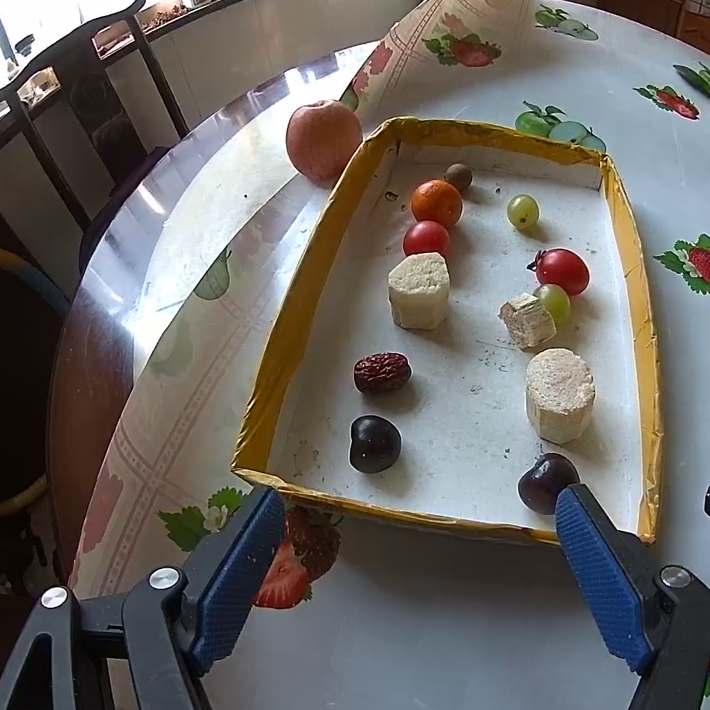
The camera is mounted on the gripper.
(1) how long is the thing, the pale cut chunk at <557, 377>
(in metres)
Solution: 0.048m
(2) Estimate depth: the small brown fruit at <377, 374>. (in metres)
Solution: 0.216m
